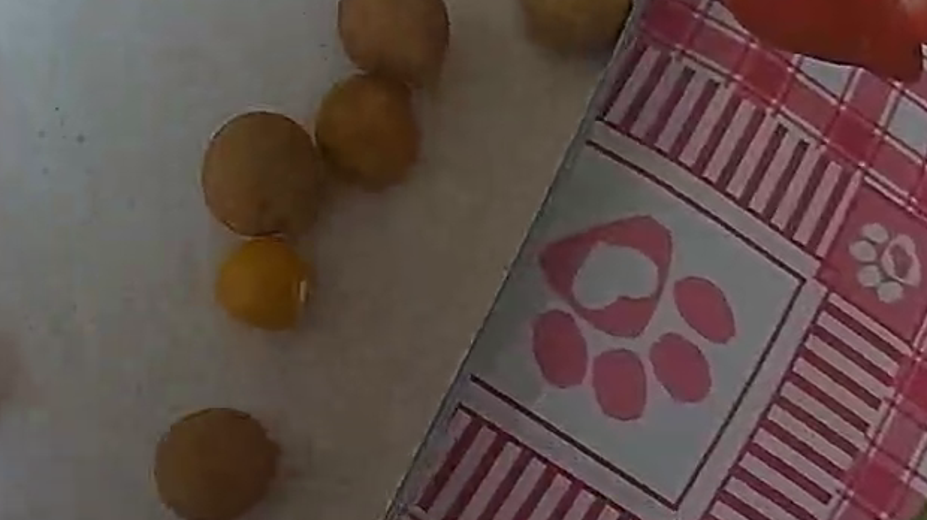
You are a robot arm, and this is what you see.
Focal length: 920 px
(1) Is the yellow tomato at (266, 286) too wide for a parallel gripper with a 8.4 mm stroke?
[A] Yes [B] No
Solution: A
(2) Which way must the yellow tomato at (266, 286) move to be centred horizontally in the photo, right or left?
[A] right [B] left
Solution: A
